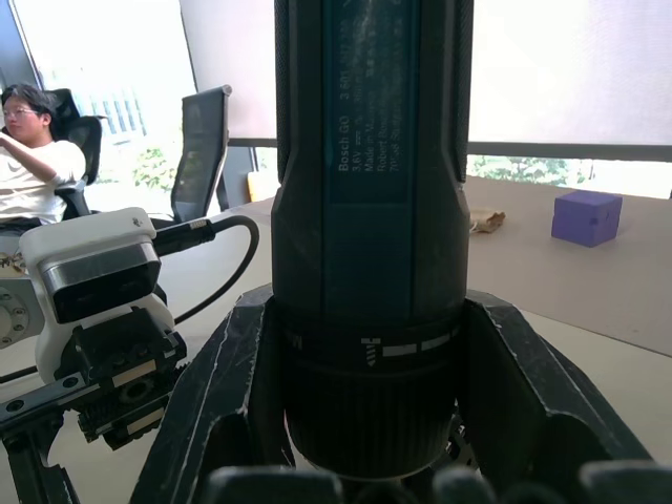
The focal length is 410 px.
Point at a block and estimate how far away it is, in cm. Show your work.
Pixel: (586, 215)
Opposite edges: (555, 214), (618, 222)
Size in pixels = √((618 - 555)² + (222 - 214)²) = 64 px
True size ≈ 7.3 cm
Depth = focal length × true size / size in pixels = 410 × 7.3 / 64 = 46.8 cm
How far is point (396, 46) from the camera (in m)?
0.064
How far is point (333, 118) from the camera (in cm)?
6.6
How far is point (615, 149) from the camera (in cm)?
78.1
